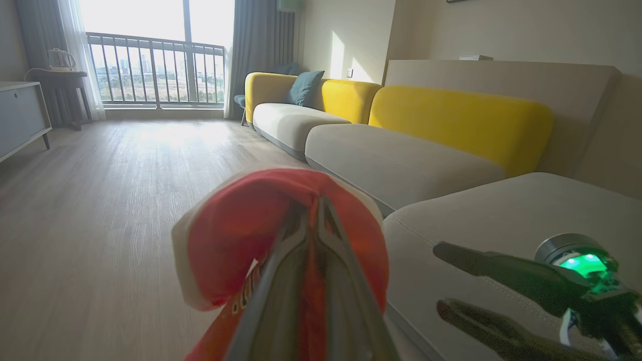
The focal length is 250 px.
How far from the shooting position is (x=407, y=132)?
165.6cm

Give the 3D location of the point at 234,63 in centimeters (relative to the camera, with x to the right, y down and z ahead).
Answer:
(-107.9, -139.8, 311.4)

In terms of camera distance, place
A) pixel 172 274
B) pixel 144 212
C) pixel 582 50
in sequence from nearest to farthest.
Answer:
pixel 172 274 < pixel 144 212 < pixel 582 50

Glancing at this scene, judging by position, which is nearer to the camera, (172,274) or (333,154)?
(172,274)

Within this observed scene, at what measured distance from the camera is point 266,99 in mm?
2648

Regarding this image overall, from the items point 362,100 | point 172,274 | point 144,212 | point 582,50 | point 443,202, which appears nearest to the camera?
point 443,202

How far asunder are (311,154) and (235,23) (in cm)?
232.9

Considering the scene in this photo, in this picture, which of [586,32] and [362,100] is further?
[362,100]

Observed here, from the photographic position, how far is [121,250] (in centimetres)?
88.2

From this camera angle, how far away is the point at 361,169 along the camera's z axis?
1301 millimetres

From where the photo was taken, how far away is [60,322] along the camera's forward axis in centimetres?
60.3

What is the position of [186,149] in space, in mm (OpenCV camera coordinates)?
(-1085, -188, 1996)

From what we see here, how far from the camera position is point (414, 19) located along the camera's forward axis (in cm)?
213.6

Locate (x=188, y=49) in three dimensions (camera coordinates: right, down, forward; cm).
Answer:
(-163.5, -154.0, 302.6)

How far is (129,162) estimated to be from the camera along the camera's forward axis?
5.390 feet

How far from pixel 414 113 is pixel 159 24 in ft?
10.152

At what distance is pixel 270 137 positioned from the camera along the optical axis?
7.396 feet

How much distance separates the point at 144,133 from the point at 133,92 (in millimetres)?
903

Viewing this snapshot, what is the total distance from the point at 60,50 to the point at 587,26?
3795 millimetres

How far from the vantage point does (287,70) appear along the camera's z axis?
3.116 metres

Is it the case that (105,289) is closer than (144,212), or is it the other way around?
(105,289)

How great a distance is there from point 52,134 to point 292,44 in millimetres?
2768

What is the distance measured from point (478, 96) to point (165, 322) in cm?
165.0
